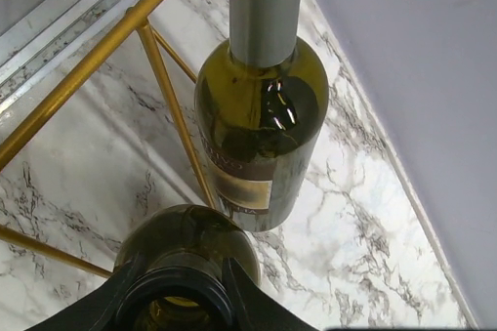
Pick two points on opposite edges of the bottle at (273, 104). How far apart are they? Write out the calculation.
True size ≈ 6.9 cm
Edge pixels: (195, 104), (326, 104)
Apparent size = 326 - 195 = 131 px
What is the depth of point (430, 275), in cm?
58.0
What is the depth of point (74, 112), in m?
0.315
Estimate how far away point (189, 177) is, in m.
0.372
